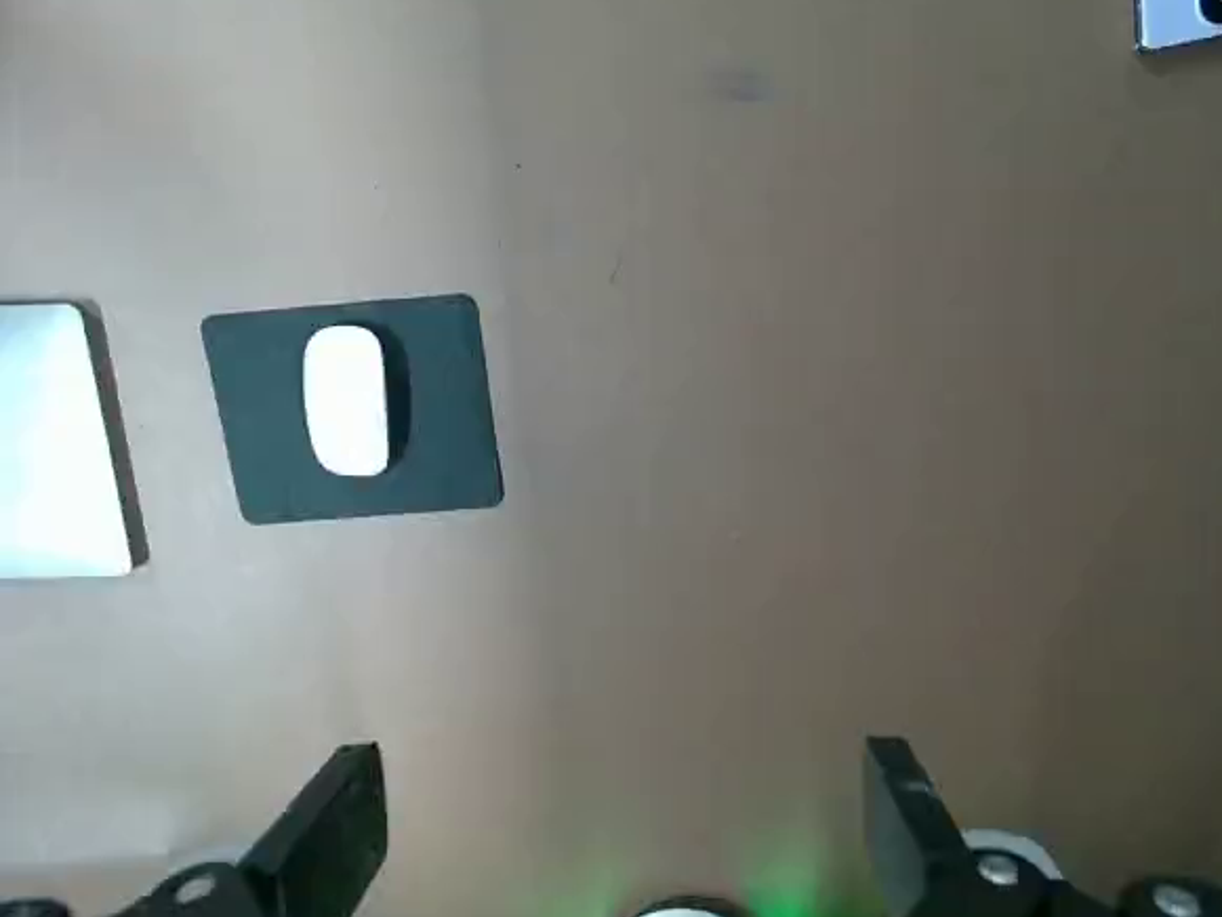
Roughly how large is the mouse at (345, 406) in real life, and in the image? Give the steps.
Physical size ≈ 11.0 cm
Endpoints: (345, 327), (345, 474)
Size in pixels = 474 - 327 = 147 px
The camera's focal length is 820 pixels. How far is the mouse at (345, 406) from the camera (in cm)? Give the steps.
Distance = focal length × physical size / size in pixels = 820 × 11.0 / 147 = 61.4 cm
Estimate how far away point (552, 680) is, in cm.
67.4
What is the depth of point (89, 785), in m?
0.70
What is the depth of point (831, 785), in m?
0.70
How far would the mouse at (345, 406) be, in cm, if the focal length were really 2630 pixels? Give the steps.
Distance = focal length × physical size / size in pixels = 2630 × 11.0 / 147 = 196.8 cm
